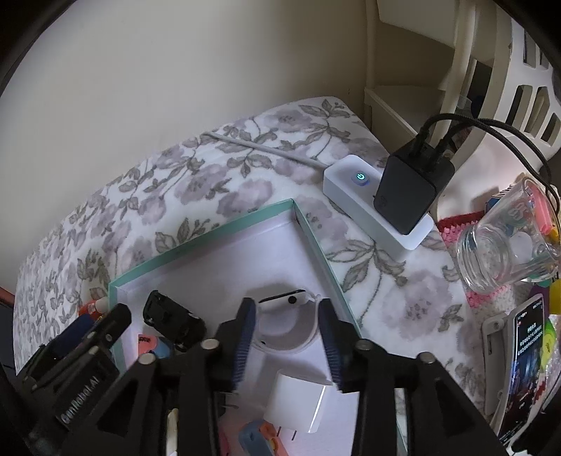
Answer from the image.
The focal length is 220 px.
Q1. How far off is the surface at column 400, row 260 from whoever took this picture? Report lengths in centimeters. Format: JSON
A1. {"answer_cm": 17.7}

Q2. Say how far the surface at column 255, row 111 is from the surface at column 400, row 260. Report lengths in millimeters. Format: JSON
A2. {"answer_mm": 336}

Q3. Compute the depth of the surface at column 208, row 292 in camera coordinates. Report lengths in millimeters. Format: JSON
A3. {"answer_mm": 193}

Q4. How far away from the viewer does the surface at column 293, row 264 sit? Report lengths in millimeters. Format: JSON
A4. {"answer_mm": 194}

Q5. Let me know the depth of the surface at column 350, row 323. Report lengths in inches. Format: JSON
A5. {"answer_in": 3.6}

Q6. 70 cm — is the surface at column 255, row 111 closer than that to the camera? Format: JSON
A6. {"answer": true}

